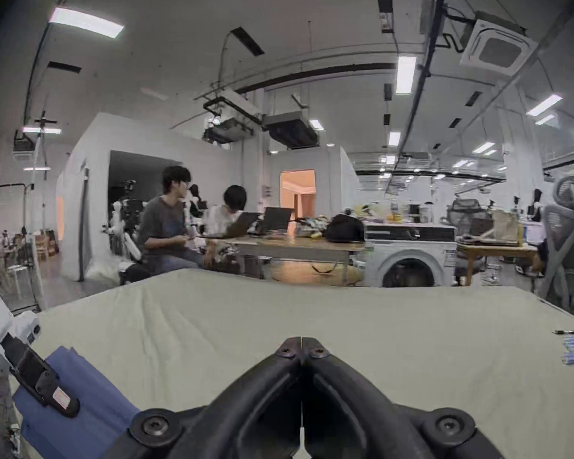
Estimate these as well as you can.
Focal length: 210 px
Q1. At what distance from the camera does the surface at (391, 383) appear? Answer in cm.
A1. approximately 28.8 centimeters

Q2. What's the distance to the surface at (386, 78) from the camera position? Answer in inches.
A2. approximately 187.0 inches

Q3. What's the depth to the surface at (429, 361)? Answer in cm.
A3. approximately 32.5 centimeters

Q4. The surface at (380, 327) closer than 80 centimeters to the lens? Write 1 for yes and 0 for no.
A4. 1

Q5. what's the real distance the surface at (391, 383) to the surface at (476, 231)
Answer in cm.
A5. approximately 154.3 centimeters

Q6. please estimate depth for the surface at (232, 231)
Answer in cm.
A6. approximately 133.5 centimeters

